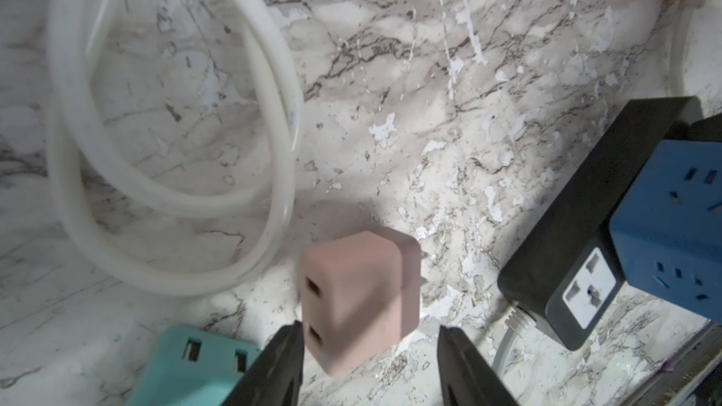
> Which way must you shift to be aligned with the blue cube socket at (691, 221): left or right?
Right
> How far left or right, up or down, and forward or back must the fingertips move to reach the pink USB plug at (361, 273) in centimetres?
0.3 cm left; 1.5 cm up; 1.3 cm forward
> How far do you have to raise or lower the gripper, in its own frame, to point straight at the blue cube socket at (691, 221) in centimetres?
1.4 cm up
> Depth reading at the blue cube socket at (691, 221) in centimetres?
12.7 cm
